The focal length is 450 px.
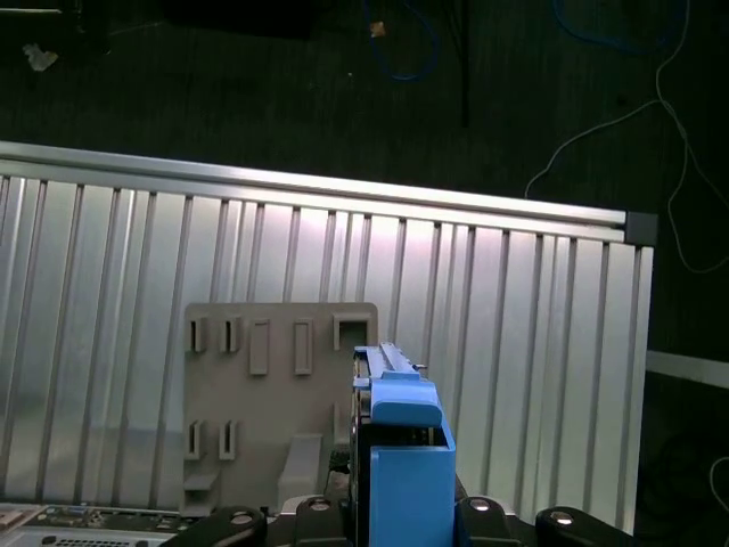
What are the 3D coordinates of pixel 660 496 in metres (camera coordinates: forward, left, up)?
(1.330, -0.881, -0.648)

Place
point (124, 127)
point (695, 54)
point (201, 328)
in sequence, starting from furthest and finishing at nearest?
point (695, 54) > point (124, 127) > point (201, 328)

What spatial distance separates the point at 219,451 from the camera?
47.5 cm

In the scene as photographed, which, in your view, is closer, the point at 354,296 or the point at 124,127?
the point at 354,296

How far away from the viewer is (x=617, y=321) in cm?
51.6

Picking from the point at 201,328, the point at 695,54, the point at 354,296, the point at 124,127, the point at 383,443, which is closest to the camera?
the point at 383,443

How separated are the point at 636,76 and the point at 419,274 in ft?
4.400

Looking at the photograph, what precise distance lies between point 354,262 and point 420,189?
111 millimetres

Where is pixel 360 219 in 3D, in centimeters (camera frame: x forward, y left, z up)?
(50.5, 0.5, 6.7)

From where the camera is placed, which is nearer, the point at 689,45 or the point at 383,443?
the point at 383,443

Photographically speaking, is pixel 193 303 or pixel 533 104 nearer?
pixel 193 303

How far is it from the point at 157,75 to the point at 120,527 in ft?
4.172

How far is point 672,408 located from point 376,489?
62.17 inches

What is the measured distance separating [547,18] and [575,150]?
426 mm

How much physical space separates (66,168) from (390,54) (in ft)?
3.605

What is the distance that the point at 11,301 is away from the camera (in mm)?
478

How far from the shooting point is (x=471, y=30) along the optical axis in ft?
4.487

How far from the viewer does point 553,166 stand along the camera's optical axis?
1357 millimetres

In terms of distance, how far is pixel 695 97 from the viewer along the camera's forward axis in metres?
1.401

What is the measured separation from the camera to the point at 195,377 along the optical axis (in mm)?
479

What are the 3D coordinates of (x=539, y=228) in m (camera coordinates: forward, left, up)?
(0.514, -0.199, 0.058)

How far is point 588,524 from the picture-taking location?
0.101m

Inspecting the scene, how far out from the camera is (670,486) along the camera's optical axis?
52.45 inches
